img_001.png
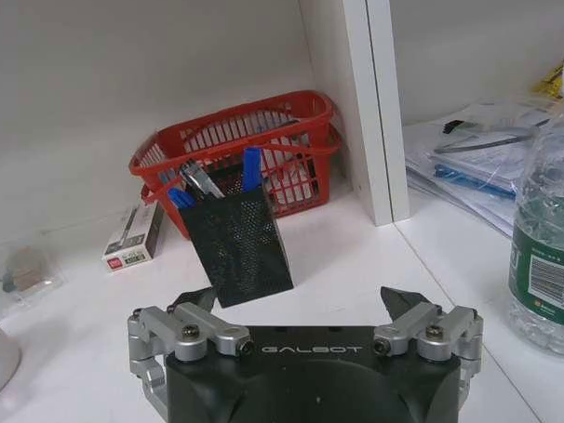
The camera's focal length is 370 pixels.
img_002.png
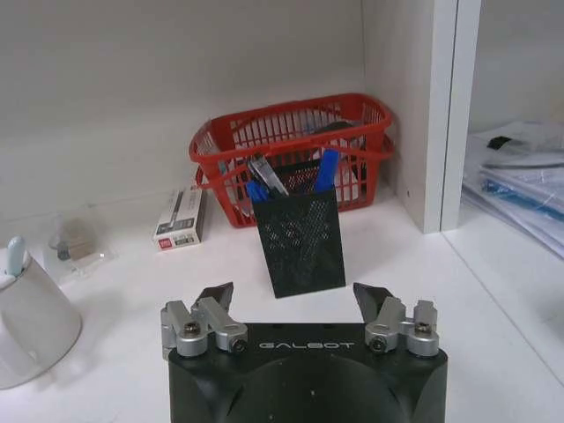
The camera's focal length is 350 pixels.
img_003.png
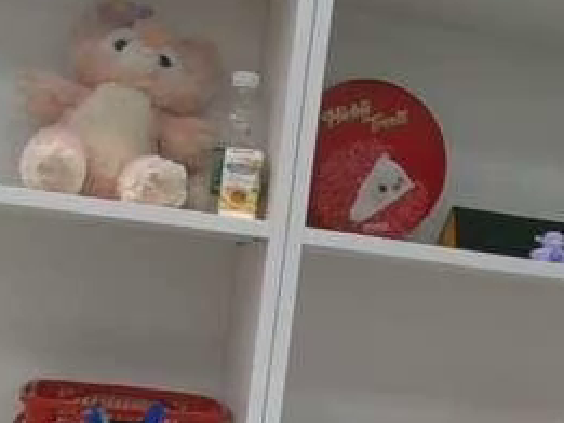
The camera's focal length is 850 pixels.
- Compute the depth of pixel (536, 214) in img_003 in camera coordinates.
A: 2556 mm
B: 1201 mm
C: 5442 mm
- B
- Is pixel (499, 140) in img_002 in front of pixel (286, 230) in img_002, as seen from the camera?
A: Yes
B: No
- B
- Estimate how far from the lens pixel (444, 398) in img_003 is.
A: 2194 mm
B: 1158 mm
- B
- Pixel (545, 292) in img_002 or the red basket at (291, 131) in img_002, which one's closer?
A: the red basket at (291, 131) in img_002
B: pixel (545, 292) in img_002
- B
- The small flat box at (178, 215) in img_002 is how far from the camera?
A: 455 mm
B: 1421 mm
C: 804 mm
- A
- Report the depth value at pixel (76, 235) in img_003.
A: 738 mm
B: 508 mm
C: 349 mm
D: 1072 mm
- D
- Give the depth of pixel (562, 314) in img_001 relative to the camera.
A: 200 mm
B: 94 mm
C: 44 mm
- A
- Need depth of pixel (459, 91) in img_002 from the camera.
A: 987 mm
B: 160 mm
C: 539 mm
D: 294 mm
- D
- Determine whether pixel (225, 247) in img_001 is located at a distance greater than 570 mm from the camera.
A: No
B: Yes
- A
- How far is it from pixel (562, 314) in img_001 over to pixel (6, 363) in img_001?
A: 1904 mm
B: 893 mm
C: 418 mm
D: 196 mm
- C
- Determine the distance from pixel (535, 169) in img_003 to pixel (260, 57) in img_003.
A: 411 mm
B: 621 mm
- A
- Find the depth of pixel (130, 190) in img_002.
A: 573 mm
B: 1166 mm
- A
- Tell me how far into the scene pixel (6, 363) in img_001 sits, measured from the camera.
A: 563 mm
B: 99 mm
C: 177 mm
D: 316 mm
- D
